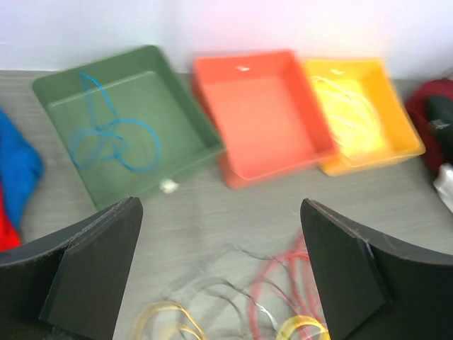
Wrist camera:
> In a selfie-style mirrored version of this photo, is the green tray at [146, 93] on the left side?
No.
> The green tray at [146, 93] should sit in the middle of the final image. Adding canvas is not allowed, only trimming: which side, right or left?
Right.
